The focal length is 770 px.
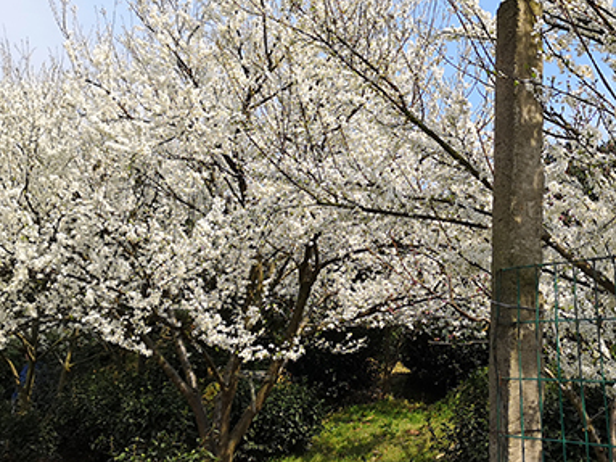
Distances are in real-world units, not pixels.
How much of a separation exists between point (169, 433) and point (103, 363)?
520 cm

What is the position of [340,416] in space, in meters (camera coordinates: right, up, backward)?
(0.45, -2.52, -10.67)

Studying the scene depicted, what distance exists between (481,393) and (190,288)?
315cm

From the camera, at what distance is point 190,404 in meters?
8.38

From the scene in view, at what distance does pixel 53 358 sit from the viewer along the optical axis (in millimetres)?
11585

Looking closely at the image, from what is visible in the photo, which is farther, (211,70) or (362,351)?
(362,351)

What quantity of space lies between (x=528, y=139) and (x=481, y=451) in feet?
16.2

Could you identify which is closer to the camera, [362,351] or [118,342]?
[118,342]

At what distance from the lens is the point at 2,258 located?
7620mm

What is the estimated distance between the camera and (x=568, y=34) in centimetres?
307

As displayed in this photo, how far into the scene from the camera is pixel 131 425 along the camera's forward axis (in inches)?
343

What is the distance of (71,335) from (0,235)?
2584mm

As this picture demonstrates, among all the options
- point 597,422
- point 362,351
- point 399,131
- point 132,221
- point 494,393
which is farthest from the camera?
point 362,351

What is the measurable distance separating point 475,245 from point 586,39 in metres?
1.23

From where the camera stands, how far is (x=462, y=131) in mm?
3901

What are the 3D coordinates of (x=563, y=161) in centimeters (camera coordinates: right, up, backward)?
(117, 32, -345)

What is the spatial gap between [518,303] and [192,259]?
4798 millimetres

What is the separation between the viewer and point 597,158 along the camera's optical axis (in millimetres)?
3015

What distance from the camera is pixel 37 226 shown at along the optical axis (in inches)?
309

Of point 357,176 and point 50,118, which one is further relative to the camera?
point 50,118

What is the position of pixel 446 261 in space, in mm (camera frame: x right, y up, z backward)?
(740, -160, -4079)

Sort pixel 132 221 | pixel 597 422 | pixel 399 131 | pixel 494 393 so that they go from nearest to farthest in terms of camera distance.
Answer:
pixel 494 393 → pixel 399 131 → pixel 597 422 → pixel 132 221

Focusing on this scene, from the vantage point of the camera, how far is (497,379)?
9.05ft
